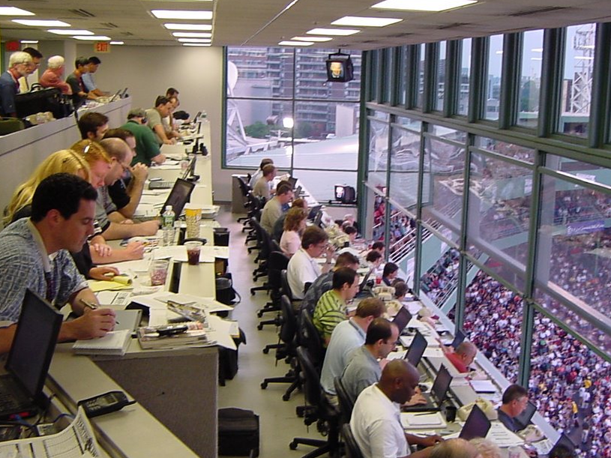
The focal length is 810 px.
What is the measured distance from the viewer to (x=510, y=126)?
8623 mm

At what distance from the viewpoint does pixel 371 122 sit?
1656 centimetres

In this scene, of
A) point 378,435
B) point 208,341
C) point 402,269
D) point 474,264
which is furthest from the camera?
point 402,269

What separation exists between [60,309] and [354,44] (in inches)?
368

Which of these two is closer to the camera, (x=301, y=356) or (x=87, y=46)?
(x=301, y=356)

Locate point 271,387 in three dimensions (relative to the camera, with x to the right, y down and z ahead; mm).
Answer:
(-320, 1469, 7480)

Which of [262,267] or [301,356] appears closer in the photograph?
[301,356]

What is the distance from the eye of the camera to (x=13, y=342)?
2553 mm

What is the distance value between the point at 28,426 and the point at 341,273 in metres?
3.82

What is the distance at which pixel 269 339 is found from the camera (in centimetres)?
879

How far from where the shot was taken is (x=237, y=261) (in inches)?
488

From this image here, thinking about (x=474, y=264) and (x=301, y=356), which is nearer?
(x=301, y=356)

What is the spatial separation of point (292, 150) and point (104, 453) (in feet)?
52.2

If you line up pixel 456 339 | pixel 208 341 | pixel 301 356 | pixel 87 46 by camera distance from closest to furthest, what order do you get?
pixel 208 341
pixel 301 356
pixel 456 339
pixel 87 46

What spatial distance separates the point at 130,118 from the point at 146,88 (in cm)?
805

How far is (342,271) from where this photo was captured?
19.4ft

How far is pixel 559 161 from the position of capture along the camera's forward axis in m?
7.40

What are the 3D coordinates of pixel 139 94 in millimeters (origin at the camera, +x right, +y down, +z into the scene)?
(-3597, -2932, 17642)

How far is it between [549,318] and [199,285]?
4.27 metres

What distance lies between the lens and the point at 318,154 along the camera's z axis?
1778 cm

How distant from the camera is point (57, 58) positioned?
8425 mm

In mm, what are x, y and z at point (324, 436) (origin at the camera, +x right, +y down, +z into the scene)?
(157, 1671, 6467)

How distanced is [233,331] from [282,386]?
4.40 metres
